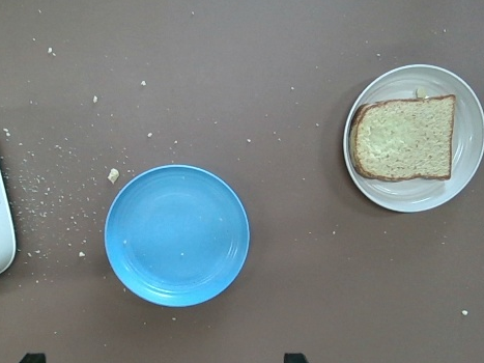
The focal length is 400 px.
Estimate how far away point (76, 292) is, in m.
0.58
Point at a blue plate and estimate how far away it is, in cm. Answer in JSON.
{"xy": [178, 235], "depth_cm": 56.9}
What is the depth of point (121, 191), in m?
0.54
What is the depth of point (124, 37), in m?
0.54
